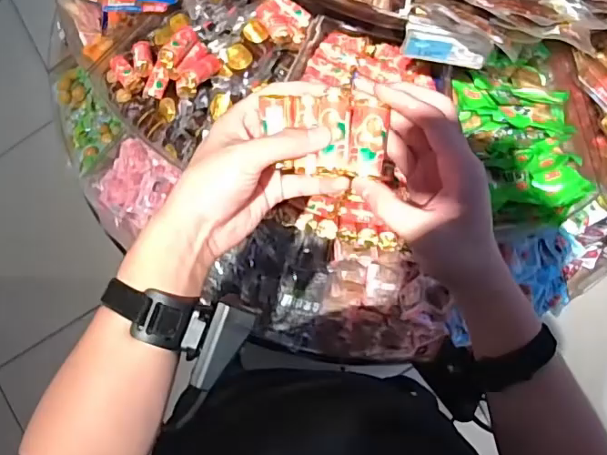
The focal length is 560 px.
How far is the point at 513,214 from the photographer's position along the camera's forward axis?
2.335ft

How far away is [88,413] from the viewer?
340 millimetres

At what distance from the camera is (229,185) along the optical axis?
373 mm

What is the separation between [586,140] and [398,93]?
0.462 metres

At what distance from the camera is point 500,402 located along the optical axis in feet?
1.296

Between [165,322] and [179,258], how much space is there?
1.76 inches

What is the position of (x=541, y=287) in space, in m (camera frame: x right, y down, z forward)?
(0.410, 0.094, 0.895)

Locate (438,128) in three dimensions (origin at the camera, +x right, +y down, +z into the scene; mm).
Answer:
(91, -67, 363)

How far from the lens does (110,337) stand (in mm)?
355

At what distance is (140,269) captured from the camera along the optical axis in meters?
0.368

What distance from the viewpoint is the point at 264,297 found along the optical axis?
2.855ft

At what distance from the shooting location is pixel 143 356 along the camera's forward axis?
360mm

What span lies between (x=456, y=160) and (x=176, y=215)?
18.9 centimetres

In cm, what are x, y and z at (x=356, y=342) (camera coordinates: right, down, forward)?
(8.7, 18.3, 88.8)

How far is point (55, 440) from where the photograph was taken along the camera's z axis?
1.088ft
